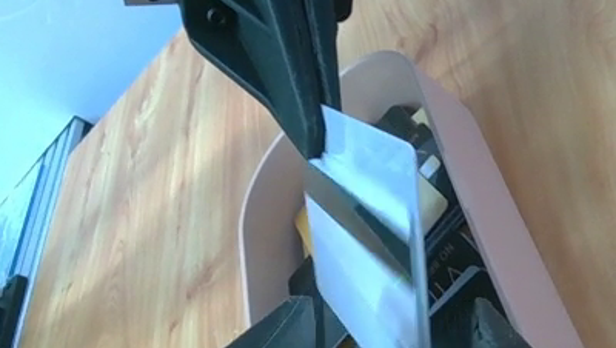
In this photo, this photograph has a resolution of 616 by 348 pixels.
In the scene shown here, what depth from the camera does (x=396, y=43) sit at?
1.105 ft

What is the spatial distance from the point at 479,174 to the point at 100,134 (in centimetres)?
55.1

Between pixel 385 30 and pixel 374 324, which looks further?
pixel 385 30

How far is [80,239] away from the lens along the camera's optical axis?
0.599 m

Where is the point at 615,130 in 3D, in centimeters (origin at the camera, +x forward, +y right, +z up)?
(20.5, 10.0, 1.5)

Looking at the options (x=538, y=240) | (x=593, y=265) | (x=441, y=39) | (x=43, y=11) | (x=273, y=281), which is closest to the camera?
(x=593, y=265)

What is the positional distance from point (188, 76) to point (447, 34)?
30.8 cm

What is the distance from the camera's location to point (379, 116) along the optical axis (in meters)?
0.286

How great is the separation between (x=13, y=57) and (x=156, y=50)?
14.5 cm

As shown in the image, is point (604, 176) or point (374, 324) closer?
point (374, 324)

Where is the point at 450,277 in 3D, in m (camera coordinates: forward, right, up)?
(0.199, 0.044, -0.032)

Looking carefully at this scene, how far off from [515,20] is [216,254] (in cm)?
21.1

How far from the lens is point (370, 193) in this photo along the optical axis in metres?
0.157

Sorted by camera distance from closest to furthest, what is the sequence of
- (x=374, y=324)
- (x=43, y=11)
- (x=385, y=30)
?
(x=374, y=324) < (x=385, y=30) < (x=43, y=11)

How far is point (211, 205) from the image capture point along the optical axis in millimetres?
422

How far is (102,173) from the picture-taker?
0.638 metres

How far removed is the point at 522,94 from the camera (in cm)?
24.8

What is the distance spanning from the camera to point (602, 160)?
0.204 m

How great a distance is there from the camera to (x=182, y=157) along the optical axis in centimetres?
49.9

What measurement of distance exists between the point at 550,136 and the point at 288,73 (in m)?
0.101

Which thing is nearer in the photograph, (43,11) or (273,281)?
(273,281)

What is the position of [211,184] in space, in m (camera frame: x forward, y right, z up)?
(0.437, -0.059, -0.007)

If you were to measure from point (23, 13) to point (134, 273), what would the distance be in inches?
14.12
